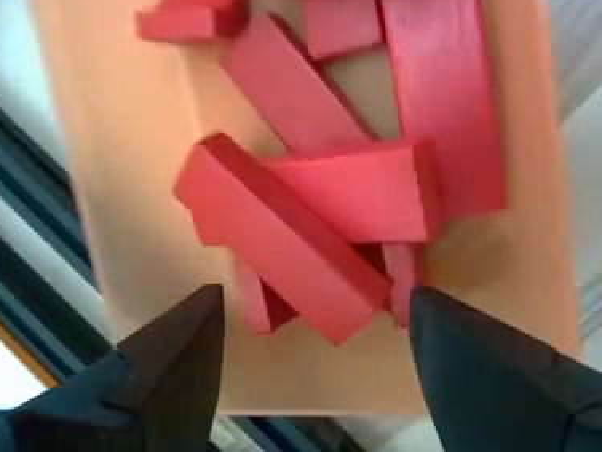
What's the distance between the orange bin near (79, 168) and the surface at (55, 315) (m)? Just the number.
0.122
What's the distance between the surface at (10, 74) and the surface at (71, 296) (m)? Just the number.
0.106
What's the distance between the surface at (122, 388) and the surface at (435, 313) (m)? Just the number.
0.056
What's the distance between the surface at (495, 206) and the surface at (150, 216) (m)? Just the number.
0.113
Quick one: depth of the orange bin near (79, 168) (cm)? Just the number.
14.7
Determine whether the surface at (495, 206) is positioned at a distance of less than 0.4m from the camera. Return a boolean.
True
